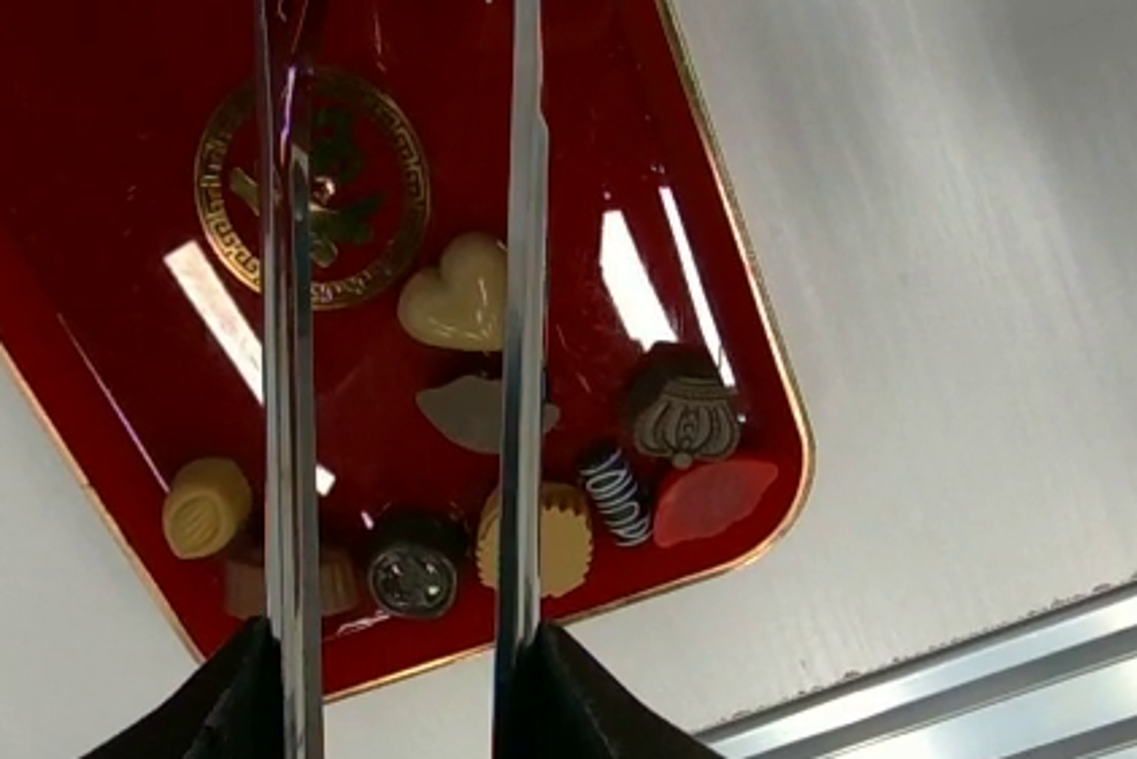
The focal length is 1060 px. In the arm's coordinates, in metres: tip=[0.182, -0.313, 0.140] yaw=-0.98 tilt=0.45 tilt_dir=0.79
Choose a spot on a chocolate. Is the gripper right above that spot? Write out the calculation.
Chocolate: pixel (417, 546)
Going straight down, the gripper lands at: (447, 401)
Offset right in the image ≈ -0.006 m
Offset up in the image ≈ -0.038 m
Image right, in the arm's axes = (cos(yaw), sin(yaw)) = (cos(-0.98), sin(-0.98)) = (0.557, -0.830)
Image up, in the arm's axes = (-sin(yaw), cos(yaw)) = (0.830, 0.557)
Move = offset right × image right + offset up × image up = -0.006 × (0.557, -0.830) + (-0.038) × (0.830, 0.557) = (-0.035, -0.016) m
New position = tip + move = (0.182, -0.313) + (-0.035, -0.016) = (0.147, -0.329) m
Length of the move = √((-0.035)² + (-0.016)²) = 0.038 m
Lined up (within 0.02 m)? 0.038 ≥ 0.02, so no
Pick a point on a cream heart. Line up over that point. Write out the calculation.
Cream heart: pixel (455, 303)
Going straight down, the gripper lands at: (447, 401)
Offset right in the image ≈ 0.001 m
Offset up in the image ≈ 0.023 m
Image right, in the arm's axes = (cos(yaw), sin(yaw)) = (cos(-0.98), sin(-0.98)) = (0.557, -0.830)
Image up, in the arm's axes = (-sin(yaw), cos(yaw)) = (0.830, 0.557)
Move = offset right × image right + offset up × image up = 0.001 × (0.557, -0.830) + 0.023 × (0.830, 0.557) = (0.020, 0.012) m
New position = tip + move = (0.182, -0.313) + (0.020, 0.012) = (0.202, -0.301) m
Length of the move = √(0.020² + 0.012²) = 0.023 m
Lined up to begin with (within 0.02 m)? 0.023 ≥ 0.02, so no
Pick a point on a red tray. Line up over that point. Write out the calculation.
Red tray: pixel (33, 39)
Going straight down, the gripper lands at: (447, 401)
Offset right in the image ≈ -0.095 m
Offset up in the image ≈ 0.078 m
Image right, in the arm's axes = (cos(yaw), sin(yaw)) = (cos(-0.98), sin(-0.98)) = (0.557, -0.830)
Image up, in the arm's axes = (-sin(yaw), cos(yaw)) = (0.830, 0.557)
Move = offset right × image right + offset up × image up = -0.095 × (0.557, -0.830) + 0.078 × (0.830, 0.557) = (0.012, 0.122) m
New position = tip + move = (0.182, -0.313) + (0.012, 0.122) = (0.194, -0.191) m
Length of the move = √(0.012² + 0.122²) = 0.123 m
Lined up to begin with (within 0.02 m)? 0.123 ≥ 0.02, so no
